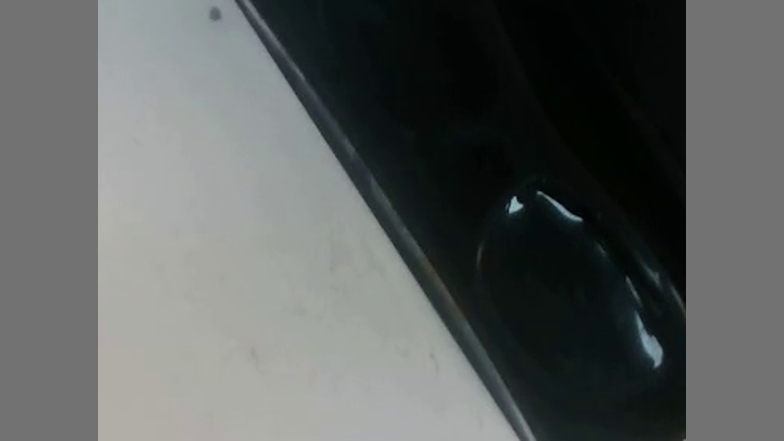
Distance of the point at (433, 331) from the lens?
25.2 centimeters.
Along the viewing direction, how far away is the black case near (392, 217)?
24.9 centimeters.
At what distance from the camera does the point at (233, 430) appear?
24.9 centimeters.
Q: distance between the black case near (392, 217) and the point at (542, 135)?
4.3 centimeters.
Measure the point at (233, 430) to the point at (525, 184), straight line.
9.9 centimeters.
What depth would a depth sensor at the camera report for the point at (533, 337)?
24.1 centimeters.
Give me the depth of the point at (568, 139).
24.3 centimeters.
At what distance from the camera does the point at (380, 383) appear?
25.1 centimeters.
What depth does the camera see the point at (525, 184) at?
24.3 centimeters.
